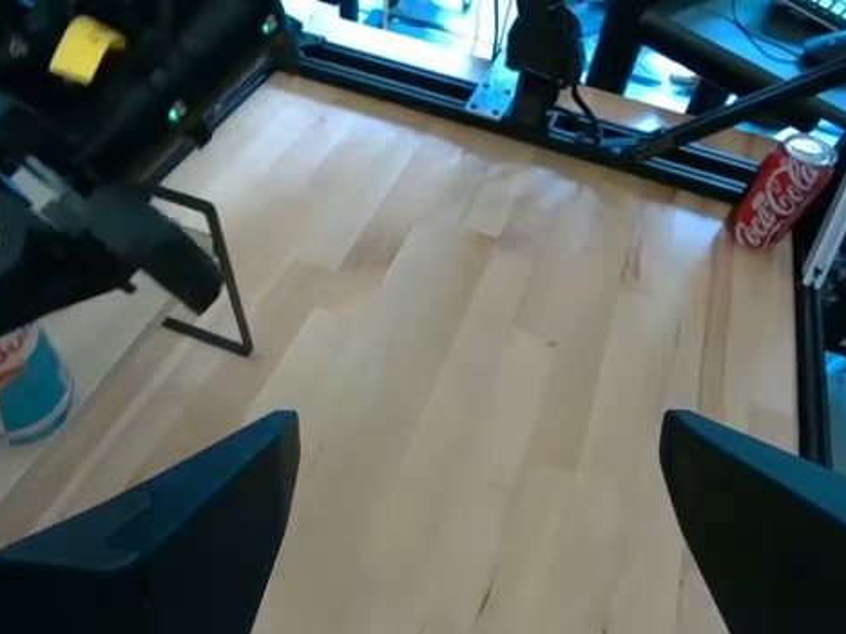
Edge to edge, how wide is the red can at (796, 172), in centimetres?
6.1
